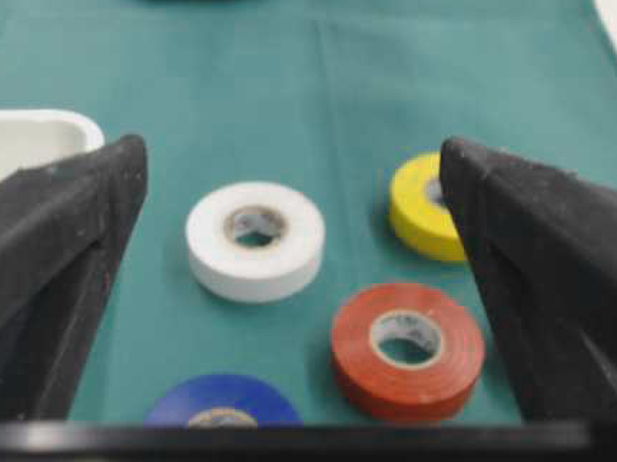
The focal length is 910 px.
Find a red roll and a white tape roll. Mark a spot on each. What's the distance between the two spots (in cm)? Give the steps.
Red roll: pixel (397, 391), depth ≈ 42.3 cm
White tape roll: pixel (254, 233), depth ≈ 52.9 cm
Offset across the image ≈ 9.2 cm
Depth offset = 52.9 - 42.3 = 10.6 cm
Total distance = sqrt(offset across the image^2 + depth offset^2) = sqrt(9.2^2 + 10.6^2) = 14.0 cm
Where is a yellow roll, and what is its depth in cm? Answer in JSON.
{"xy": [423, 223], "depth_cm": 51.6}
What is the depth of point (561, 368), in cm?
12.8
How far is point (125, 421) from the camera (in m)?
0.427
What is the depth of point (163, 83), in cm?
64.5
